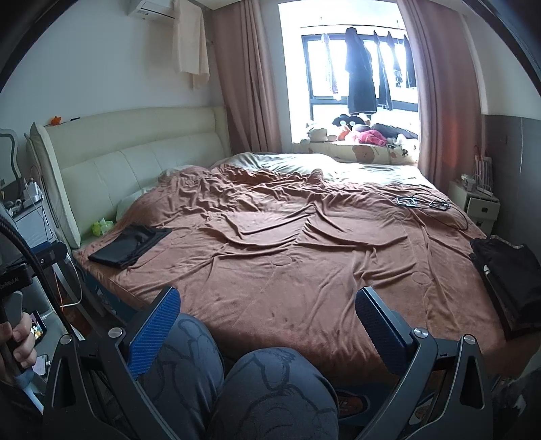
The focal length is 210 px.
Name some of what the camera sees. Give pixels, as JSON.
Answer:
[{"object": "white bedside cabinet", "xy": [477, 202]}]

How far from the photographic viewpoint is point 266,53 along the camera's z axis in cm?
153.7

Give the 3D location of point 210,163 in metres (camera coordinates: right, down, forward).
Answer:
(-0.532, -0.595, 1.818)

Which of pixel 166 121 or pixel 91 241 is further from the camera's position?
pixel 166 121

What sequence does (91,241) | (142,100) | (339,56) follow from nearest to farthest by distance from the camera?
(91,241), (142,100), (339,56)

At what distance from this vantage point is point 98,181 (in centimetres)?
87.5

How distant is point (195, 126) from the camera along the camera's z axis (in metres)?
1.623

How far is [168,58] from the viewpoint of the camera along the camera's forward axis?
3.715ft

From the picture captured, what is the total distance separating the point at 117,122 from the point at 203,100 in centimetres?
91.8

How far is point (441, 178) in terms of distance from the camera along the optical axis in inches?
52.29

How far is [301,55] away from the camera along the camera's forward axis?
173.6 centimetres

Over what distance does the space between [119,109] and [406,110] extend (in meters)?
2.488

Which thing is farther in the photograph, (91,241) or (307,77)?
(307,77)

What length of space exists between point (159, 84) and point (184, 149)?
584 mm

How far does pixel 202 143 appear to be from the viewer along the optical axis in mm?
1708

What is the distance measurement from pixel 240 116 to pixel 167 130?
0.736 metres

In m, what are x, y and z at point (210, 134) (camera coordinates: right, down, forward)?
(-0.550, -0.888, 1.806)

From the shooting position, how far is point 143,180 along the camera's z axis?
1177 millimetres
